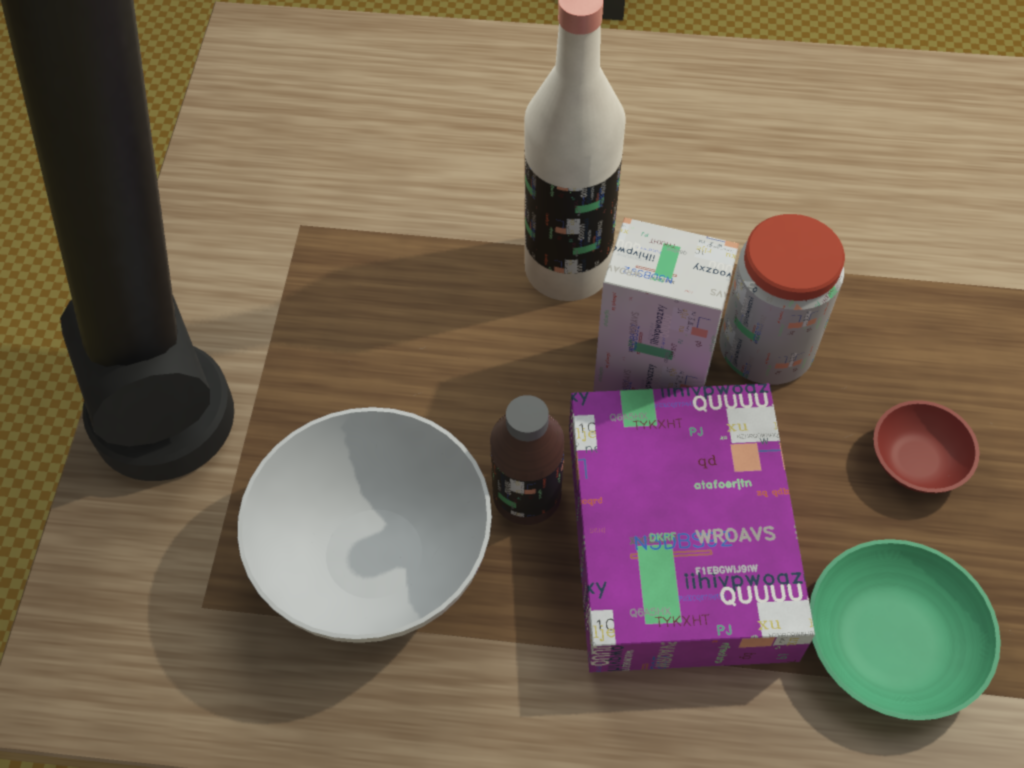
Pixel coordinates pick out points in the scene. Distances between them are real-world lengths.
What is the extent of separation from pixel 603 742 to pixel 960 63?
758 millimetres

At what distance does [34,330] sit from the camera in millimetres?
1917

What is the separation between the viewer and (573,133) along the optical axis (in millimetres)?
915

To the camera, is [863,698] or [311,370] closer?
[863,698]

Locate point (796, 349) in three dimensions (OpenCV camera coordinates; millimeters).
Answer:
(224, -27, 989)

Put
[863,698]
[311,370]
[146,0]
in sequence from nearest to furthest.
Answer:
[863,698] < [311,370] < [146,0]

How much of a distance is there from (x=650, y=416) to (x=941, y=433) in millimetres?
243

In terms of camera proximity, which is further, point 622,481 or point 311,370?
point 311,370

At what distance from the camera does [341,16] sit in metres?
1.27

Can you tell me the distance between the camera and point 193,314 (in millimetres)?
1081

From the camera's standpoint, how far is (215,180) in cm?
115.8

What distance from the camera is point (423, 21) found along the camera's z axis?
126.2cm

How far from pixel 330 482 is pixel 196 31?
1.51m

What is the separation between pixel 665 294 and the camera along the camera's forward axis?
896 millimetres

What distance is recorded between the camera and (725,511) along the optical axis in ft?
3.01

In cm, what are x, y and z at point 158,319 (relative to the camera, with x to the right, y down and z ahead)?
(-24.7, -4.5, 87.6)

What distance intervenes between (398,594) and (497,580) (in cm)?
7.6
